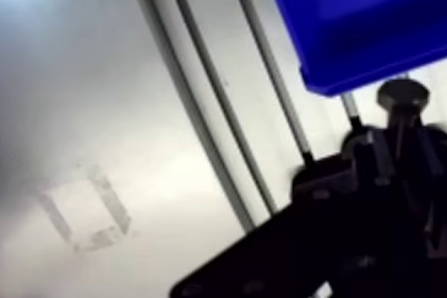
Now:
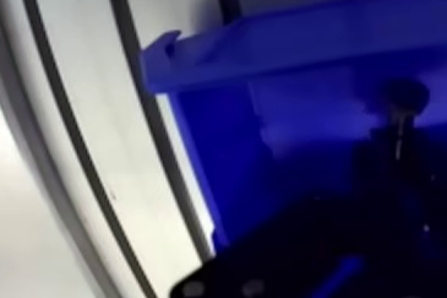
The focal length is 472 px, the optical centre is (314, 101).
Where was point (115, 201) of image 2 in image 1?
[224, 82]
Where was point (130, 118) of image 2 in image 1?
[234, 18]
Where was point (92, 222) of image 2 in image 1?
[206, 105]
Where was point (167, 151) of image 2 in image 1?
[258, 36]
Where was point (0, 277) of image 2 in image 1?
[126, 180]
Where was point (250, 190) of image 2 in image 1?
[315, 37]
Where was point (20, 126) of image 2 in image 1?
[158, 38]
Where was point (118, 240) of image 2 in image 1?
[224, 116]
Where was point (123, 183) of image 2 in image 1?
[230, 65]
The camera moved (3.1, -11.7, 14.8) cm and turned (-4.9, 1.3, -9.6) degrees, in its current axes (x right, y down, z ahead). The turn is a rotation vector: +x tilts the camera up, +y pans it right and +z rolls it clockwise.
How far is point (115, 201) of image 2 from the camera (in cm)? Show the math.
Match in image 1: (224, 82)
Lens distortion: too large to triangulate
Depth by eye ≈ 23.7 cm
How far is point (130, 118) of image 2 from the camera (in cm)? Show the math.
Match in image 1: (234, 18)
Lens distortion: too large to triangulate
Depth by eye ≈ 21.5 cm
